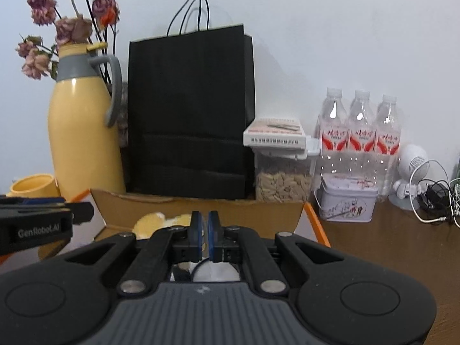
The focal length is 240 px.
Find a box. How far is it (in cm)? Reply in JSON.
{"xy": [284, 133], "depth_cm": 34.2}
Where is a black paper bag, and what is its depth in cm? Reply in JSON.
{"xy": [191, 87], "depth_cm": 41.4}
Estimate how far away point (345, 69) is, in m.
0.400
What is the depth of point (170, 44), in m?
0.410
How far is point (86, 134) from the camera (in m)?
0.361
